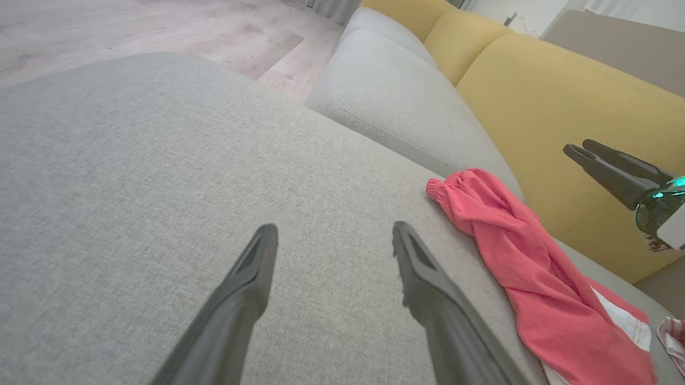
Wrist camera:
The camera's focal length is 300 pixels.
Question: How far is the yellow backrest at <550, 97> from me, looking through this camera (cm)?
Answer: 86.6

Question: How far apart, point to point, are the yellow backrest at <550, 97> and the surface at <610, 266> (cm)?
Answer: 48.9

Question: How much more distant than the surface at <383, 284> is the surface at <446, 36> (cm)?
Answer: 180.6

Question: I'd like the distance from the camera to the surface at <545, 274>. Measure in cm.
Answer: 26.4

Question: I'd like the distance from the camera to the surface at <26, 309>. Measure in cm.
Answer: 12.3

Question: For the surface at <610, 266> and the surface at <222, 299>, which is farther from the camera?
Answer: surface at <610, 266>

